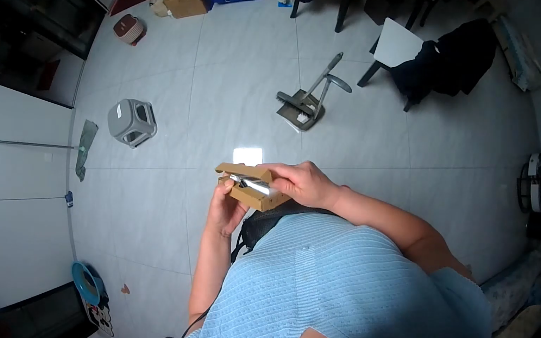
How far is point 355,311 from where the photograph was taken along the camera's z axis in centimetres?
17.9

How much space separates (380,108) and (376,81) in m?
0.22

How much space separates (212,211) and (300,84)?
1.27 metres

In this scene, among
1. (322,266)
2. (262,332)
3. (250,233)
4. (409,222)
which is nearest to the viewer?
(262,332)

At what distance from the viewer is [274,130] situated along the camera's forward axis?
4.662ft

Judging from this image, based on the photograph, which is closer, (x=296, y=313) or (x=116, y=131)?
(x=296, y=313)

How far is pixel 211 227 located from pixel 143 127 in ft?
4.28

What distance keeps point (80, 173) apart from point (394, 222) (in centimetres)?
249.9

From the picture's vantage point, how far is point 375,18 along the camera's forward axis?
1.42m

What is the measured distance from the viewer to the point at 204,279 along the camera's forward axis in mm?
371

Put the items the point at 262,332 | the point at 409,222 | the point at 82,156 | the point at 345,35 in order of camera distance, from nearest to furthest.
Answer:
the point at 262,332 < the point at 409,222 < the point at 345,35 < the point at 82,156

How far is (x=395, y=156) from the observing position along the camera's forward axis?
133.0cm

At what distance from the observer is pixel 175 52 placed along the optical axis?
1.51 m

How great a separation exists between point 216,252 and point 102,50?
100.18 inches

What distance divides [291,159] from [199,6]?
64.43 inches

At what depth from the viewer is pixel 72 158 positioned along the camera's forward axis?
5.362 ft

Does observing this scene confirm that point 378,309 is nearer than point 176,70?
Yes

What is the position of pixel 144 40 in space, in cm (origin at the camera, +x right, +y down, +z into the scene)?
(-123.3, -126.5, 156.8)

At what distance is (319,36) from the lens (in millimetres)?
1439

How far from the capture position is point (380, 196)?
1278 millimetres

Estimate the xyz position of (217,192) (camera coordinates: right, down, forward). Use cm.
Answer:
(-9.3, 4.0, 36.8)

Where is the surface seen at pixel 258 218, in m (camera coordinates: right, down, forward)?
(-0.027, 0.110, 0.469)

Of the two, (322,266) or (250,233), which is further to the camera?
(250,233)
